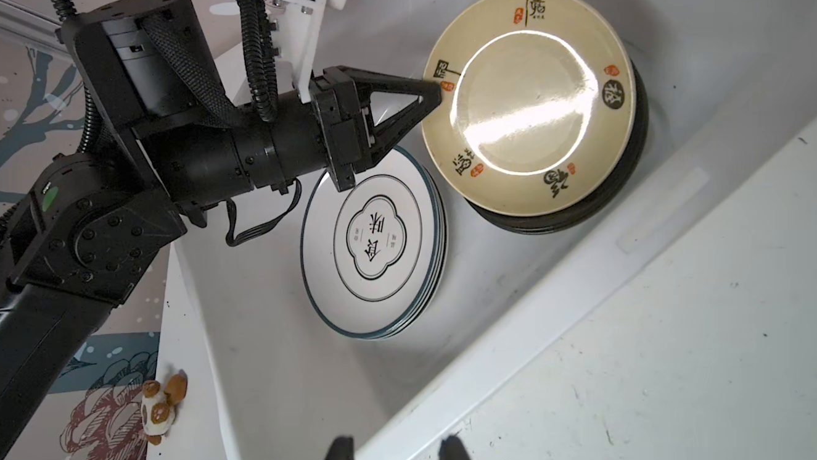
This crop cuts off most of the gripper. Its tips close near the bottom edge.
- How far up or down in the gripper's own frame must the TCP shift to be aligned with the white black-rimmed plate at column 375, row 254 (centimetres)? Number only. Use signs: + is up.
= -12.6
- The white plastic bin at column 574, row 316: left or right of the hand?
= right
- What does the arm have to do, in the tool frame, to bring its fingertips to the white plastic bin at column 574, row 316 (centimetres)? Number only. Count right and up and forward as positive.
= 7.7, -2.4, 7.5
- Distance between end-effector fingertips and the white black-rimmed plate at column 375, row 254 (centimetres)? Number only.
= 31.4
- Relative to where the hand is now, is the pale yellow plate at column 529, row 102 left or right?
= right
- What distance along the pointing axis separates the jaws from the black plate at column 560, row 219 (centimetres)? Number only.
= 20.5
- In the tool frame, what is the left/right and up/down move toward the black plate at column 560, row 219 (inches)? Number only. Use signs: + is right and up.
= 4.8, -1.9
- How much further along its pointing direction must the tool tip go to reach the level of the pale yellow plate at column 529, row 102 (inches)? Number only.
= 9.7
